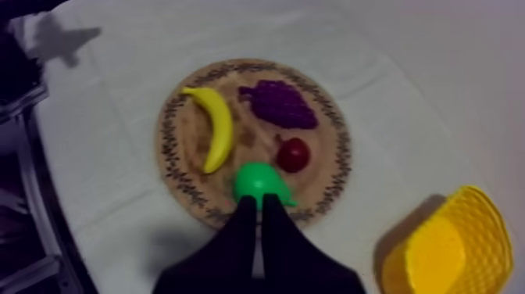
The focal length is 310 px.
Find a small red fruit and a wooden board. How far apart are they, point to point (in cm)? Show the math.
Small red fruit: pixel (294, 150), depth ≈ 42.2 cm
Wooden board: pixel (201, 190), depth ≈ 40.9 cm
Offset across the image ≈ 13.9 cm
Depth offset = 42.2 - 40.9 = 1.3 cm
Total distance = sqrt(offset across the image^2 + depth offset^2) = sqrt(13.9^2 + 1.3^2) = 14.0 cm
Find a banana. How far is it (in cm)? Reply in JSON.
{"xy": [208, 98], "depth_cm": 44.6}
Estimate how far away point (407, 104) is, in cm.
56.1
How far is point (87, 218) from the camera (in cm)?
36.3
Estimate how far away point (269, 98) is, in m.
0.447
